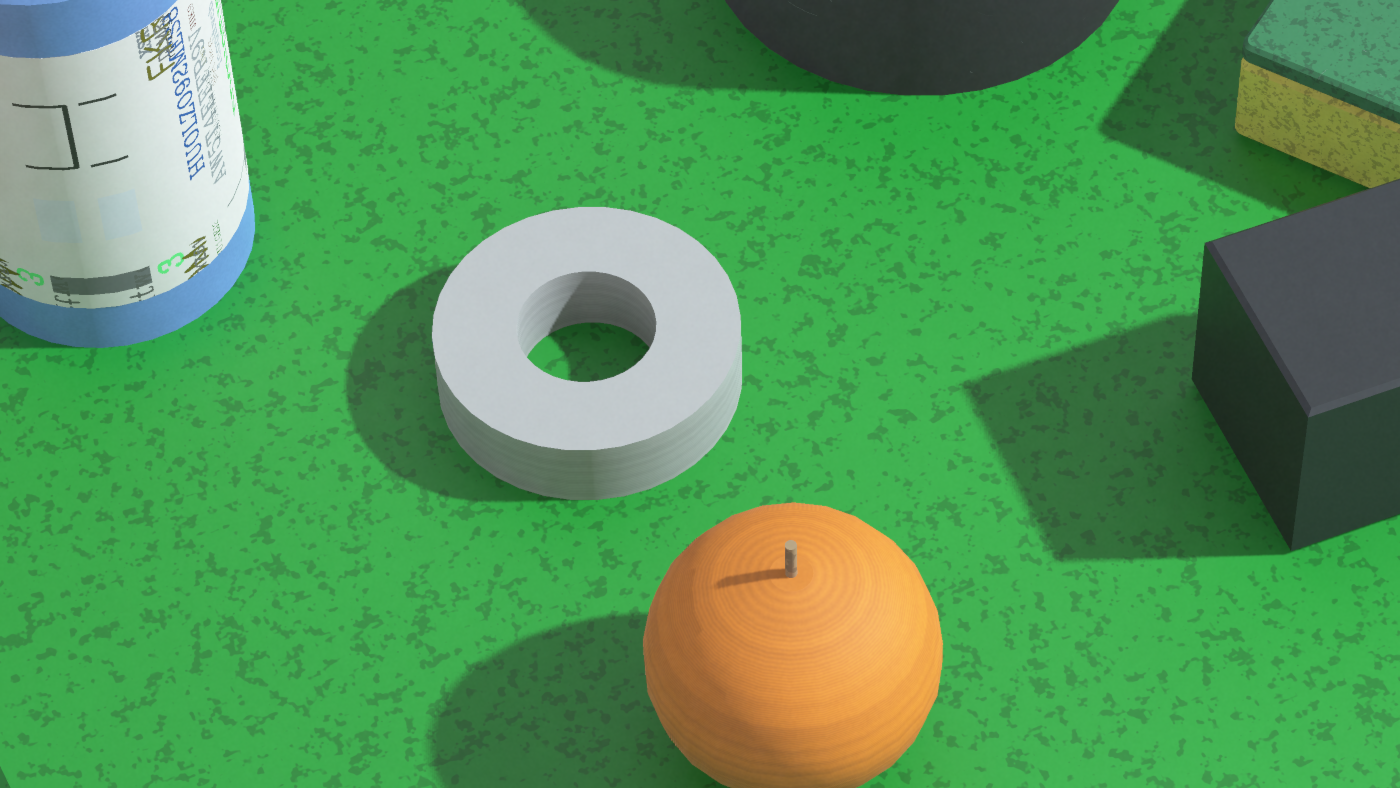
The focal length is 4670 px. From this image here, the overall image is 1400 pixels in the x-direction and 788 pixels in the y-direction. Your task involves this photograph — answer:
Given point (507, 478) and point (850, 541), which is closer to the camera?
point (850, 541)

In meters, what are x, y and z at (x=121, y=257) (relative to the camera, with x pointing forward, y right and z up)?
(1.065, -0.132, 0.031)

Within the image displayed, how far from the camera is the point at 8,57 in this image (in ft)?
3.31

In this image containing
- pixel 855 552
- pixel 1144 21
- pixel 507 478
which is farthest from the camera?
pixel 1144 21

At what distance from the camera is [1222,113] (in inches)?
44.26

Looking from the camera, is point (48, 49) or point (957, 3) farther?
point (957, 3)

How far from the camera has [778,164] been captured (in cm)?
111.8

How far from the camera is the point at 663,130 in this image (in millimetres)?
1125

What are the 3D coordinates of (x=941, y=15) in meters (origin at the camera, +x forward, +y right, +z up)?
(1.107, 0.057, 0.090)

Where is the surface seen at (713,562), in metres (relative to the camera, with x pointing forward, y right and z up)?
(0.981, 0.003, -0.035)

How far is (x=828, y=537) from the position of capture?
982mm

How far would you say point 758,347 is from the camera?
108.5cm

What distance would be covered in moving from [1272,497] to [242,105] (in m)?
0.27

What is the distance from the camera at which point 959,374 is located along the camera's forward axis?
107.9cm

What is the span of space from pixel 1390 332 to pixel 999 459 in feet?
0.32

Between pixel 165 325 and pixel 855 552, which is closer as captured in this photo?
pixel 855 552

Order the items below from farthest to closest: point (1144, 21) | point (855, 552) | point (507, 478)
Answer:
point (1144, 21) > point (507, 478) > point (855, 552)

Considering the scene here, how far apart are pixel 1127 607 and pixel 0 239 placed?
269mm

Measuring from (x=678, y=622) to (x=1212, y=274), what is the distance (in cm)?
15.1

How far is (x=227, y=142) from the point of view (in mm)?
1070

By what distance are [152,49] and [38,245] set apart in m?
0.07

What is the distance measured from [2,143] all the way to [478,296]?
115mm

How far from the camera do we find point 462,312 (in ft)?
3.51
